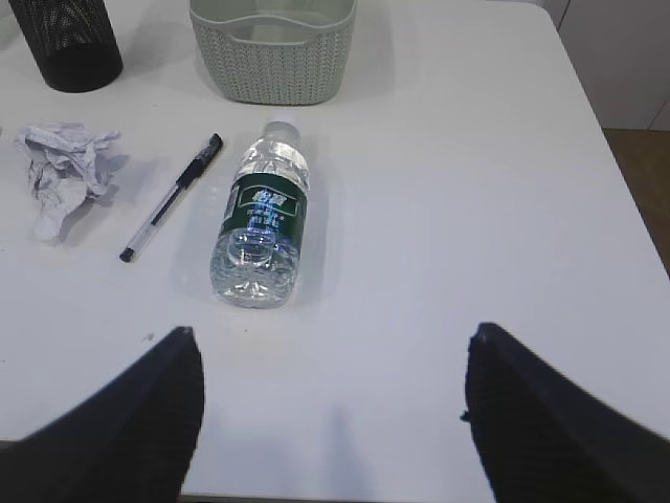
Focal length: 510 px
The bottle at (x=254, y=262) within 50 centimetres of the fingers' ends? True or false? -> true
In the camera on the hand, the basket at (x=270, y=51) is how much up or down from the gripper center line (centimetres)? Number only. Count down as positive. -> -3.0
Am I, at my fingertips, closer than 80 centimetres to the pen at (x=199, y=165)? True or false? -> true
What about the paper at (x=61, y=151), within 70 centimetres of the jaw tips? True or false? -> true
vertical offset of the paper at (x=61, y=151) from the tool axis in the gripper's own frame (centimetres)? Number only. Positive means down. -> 3.5
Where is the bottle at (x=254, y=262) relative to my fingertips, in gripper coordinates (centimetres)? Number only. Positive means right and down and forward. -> -4.7, 8.4, 19.9
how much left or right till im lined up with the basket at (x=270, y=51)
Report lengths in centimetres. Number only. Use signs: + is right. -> -4.7
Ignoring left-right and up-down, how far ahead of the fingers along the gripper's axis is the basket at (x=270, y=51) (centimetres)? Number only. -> 38.5
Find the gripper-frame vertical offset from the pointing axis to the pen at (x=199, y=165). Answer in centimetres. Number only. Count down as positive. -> 6.0
